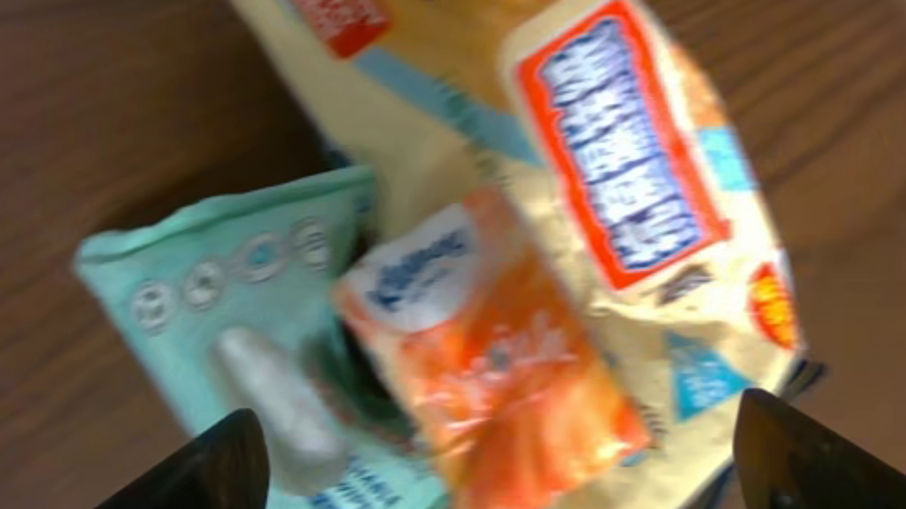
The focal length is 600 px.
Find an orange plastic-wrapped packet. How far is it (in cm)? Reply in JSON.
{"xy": [458, 310], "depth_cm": 13.7}
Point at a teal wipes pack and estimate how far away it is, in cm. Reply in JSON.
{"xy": [209, 282], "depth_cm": 14.6}
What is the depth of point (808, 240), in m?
0.247
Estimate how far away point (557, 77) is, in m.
0.159
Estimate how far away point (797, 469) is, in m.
0.072
